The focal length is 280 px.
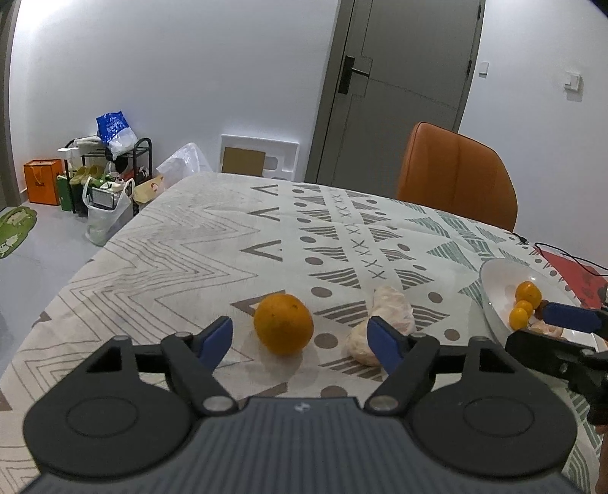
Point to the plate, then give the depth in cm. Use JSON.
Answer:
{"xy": [494, 289], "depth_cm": 27.5}

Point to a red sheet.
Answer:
(570,270)

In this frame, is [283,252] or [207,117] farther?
[207,117]

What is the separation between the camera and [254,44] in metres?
1.23

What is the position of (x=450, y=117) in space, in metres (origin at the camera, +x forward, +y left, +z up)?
(1.443, -0.927, 0.851)

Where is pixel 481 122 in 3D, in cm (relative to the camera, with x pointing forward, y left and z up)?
(124.9, -102.9, 75.1)

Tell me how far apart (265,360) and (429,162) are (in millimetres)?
686

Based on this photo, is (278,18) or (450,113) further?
(450,113)

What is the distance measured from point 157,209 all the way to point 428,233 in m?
0.38

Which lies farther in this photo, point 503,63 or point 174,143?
point 174,143

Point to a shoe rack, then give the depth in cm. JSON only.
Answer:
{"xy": [110, 171], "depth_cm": 139.7}

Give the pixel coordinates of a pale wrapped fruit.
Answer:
(391, 315)

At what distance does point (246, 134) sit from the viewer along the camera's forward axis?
152.7cm

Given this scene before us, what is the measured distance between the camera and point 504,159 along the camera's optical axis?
1093mm

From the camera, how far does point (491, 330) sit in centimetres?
23.6

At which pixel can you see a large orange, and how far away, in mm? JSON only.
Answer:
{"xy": [283, 323], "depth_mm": 178}

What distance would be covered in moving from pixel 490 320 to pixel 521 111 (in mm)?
1347

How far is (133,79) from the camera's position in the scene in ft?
4.16

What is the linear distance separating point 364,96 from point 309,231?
1.42 m

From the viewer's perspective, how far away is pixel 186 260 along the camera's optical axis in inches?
9.95

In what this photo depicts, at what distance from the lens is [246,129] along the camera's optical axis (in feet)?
4.95

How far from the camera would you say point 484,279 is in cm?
26.0
